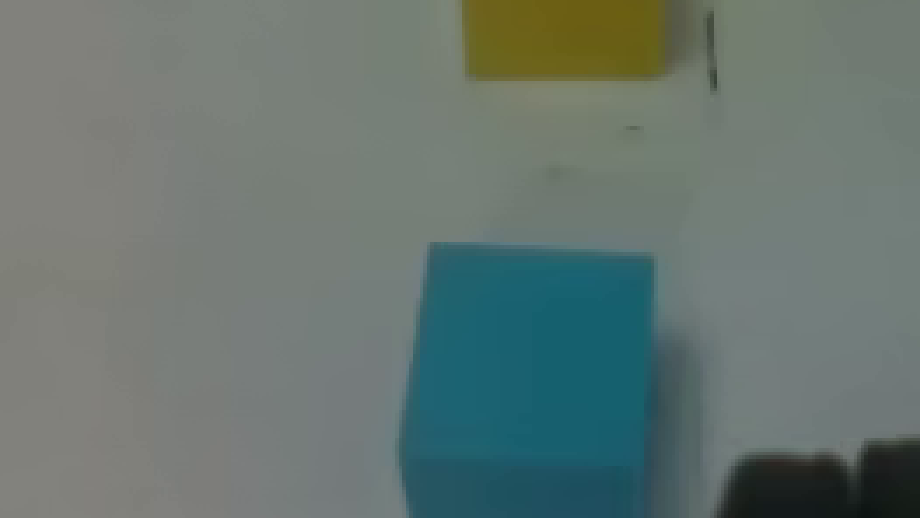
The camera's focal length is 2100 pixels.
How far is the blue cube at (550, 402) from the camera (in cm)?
34.9
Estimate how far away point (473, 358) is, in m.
0.355
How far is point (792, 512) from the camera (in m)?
0.106
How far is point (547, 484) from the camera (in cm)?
35.1
